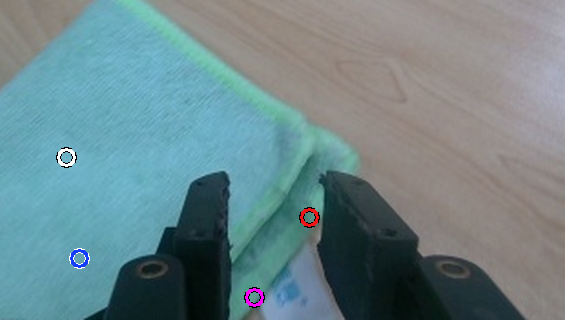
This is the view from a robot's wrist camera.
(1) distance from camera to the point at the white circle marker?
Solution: The point at the white circle marker sits about 11.7 centimetres away.
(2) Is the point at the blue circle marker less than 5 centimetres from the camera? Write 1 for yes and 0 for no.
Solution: 0
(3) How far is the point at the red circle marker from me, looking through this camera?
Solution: It's about 11.1 centimetres away.
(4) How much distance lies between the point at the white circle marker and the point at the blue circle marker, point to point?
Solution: Around 3.3 centimetres.
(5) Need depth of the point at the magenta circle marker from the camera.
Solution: Somewhere near 11.5 centimetres.
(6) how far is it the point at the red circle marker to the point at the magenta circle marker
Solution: Approximately 3.0 centimetres.
